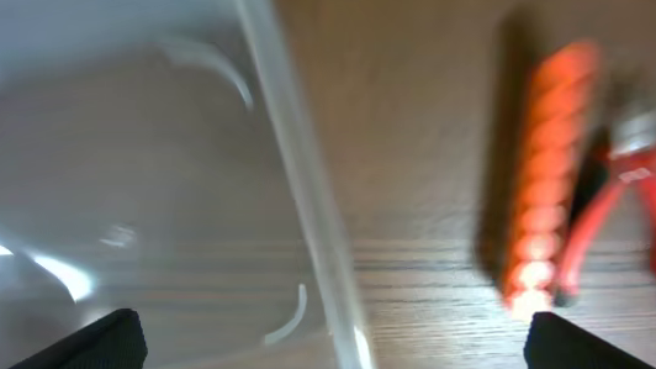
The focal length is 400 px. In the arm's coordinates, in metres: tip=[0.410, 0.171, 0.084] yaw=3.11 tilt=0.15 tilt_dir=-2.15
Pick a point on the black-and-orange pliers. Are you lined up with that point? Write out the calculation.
Black-and-orange pliers: at (636, 149)
Going straight down, the gripper lands at: (315, 199)
Gap right in the picture ≈ 0.147 m
Gap up in the picture ≈ 0.023 m
Picture right, in the arm's axes = (cos(yaw), sin(yaw)) = (cos(3.11), sin(3.11)) = (-1.000, 0.032)
Picture up, in the arm's axes = (-sin(yaw), cos(yaw)) = (-0.032, -1.000)
Move = gap right · picture right + gap up · picture up = 0.147 · (-1.000, 0.032) + 0.023 · (-0.032, -1.000) = (-0.148, -0.018) m
New position = tip + move = (0.410, 0.171) + (-0.148, -0.018) = (0.262, 0.153) m
Length of the move = √((-0.148)² + (-0.018)²) = 0.149 m
Lined up (within 0.02 m)? 0.149 ≥ 0.02, so no
